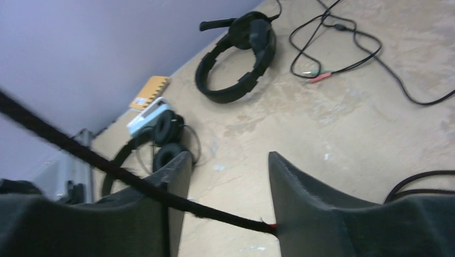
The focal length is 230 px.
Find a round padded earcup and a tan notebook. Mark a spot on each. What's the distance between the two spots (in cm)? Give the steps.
Round padded earcup: pixel (171, 149), depth ≈ 38.3 cm
Tan notebook: pixel (155, 85), depth ≈ 57.9 cm
Offset in the image plane ≈ 17.0 cm
Depth offset = 57.9 - 38.3 = 19.6 cm
Distance = √(offset in the image plane² + depth offset²) = √(17.0² + 19.6²) = 25.9 cm
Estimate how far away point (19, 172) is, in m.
0.629
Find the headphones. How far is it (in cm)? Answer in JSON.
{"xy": [250, 34], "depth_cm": 40.4}
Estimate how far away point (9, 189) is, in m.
0.350
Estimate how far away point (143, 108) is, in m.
0.541
